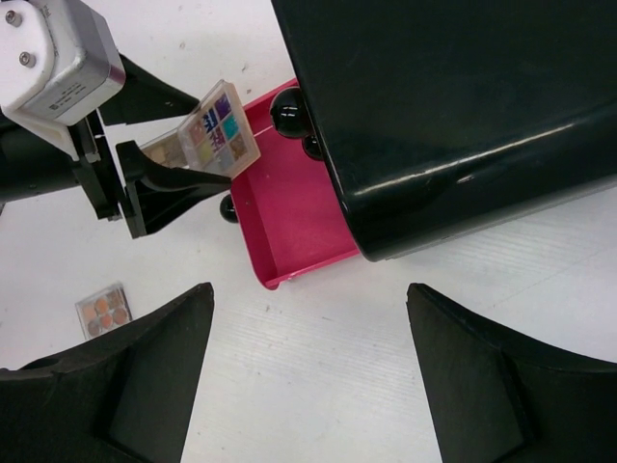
Comparing point (35, 182) and the black box at (434, 96), the more distant object is point (35, 182).
Point (558, 143) and the black box at (434, 96) are 5.6 cm apart.
The camera sees point (63, 321) at a depth of 46.7 cm.
Along the camera's viewing axis, point (460, 78) is 16.9 cm out.
